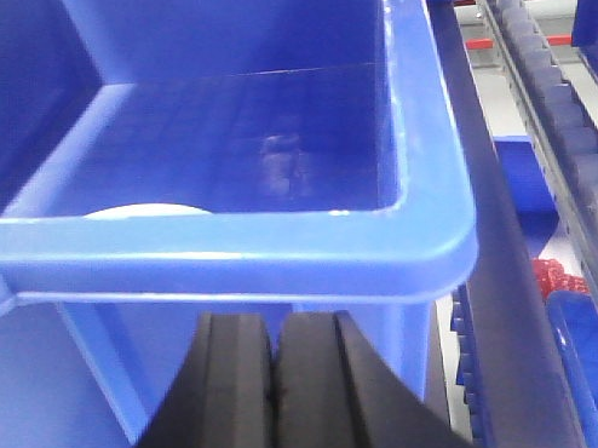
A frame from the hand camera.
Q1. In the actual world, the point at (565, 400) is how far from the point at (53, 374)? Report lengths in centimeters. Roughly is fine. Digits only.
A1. 20

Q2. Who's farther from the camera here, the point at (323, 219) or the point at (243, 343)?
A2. point at (323, 219)

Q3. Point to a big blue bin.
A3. (246, 254)

